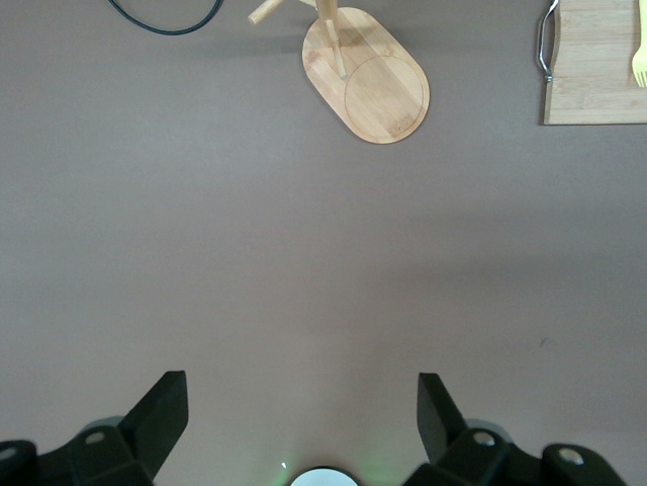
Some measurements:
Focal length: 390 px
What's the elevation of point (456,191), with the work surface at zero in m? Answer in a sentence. Its height is 0.00 metres.
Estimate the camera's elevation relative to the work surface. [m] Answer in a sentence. The camera is at 0.64 metres.
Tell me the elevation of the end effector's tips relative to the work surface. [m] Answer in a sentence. The tips are 0.49 metres up.
